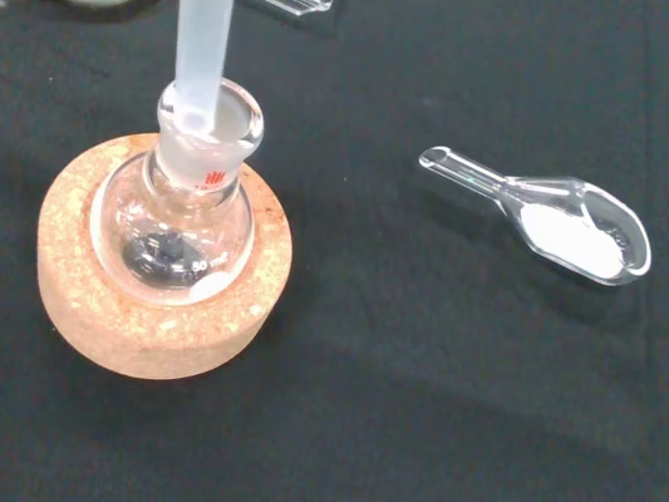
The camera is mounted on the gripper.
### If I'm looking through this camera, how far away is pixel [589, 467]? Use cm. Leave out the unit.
28.6

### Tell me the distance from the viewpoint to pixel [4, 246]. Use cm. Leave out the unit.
25.4

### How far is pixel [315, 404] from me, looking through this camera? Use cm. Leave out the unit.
26.3

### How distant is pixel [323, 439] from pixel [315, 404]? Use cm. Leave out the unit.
1.2

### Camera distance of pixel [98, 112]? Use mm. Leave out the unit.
292

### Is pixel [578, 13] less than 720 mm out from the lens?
Yes.

